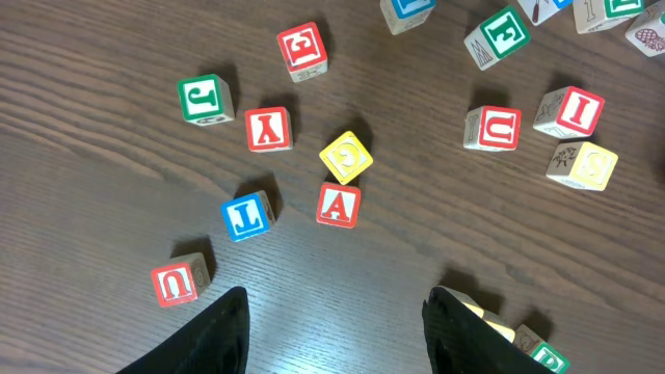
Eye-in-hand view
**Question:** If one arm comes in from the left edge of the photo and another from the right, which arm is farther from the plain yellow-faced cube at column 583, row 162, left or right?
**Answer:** left

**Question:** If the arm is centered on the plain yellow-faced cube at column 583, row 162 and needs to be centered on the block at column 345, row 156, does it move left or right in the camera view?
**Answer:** left

